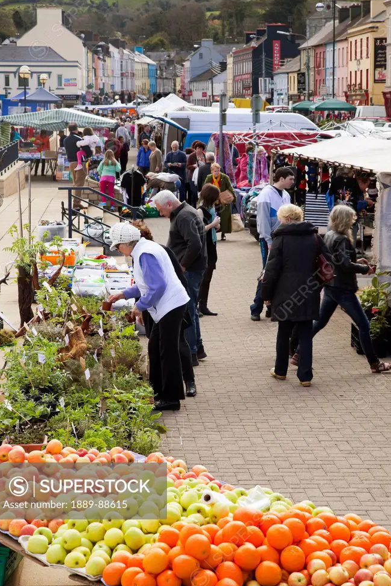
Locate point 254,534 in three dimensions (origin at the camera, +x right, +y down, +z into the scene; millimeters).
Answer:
(262, 1065, 3935)

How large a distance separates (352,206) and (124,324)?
611 cm

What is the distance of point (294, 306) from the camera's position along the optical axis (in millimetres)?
8444

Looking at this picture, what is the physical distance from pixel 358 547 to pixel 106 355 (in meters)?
4.27

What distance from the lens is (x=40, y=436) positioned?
5827mm

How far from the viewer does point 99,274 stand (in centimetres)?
1092

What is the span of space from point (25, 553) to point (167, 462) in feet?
3.45

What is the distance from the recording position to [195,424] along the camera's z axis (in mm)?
7619

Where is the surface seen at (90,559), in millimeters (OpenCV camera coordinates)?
(-466, 1181, 3962)

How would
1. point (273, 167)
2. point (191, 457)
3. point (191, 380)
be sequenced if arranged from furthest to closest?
point (273, 167)
point (191, 380)
point (191, 457)

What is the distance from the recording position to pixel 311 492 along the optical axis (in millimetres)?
6117

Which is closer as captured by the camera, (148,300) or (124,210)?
(148,300)

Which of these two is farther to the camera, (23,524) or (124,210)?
(124,210)

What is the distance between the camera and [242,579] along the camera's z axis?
3825 millimetres

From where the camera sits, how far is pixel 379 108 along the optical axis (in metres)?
51.6

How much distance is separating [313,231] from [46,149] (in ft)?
83.2

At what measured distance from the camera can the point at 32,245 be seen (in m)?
10.9

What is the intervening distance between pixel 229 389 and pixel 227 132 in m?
14.9

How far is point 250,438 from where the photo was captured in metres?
7.29

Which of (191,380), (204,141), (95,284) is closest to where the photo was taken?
(191,380)

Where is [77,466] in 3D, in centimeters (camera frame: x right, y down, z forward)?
(-62, 91, 469)

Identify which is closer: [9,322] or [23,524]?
[23,524]

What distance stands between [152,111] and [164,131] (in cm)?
316
